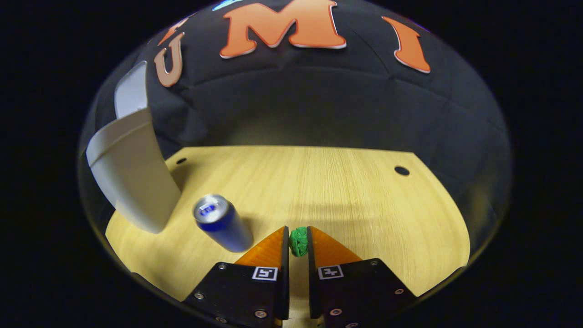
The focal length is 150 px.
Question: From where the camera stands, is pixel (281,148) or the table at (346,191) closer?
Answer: table at (346,191)

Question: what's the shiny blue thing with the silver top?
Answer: a drink can

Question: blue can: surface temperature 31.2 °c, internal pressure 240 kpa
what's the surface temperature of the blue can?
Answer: the blue can's surface temperature is 31.2 °c.

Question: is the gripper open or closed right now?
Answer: nearly closed

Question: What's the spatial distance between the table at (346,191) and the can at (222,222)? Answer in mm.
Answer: 269

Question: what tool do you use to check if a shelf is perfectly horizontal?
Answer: a spirit level

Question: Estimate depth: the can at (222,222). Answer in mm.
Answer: 149

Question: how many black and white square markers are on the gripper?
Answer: two

